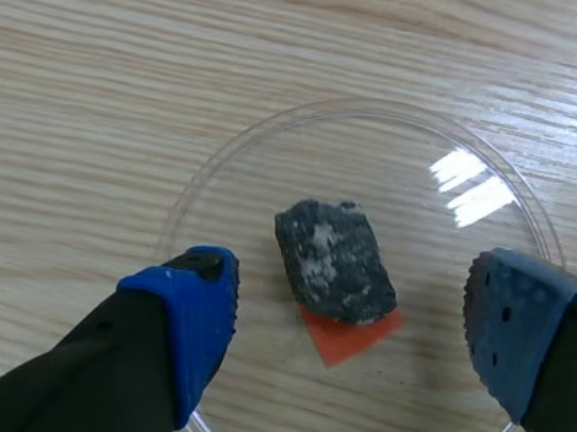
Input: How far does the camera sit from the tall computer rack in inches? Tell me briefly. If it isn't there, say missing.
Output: missing
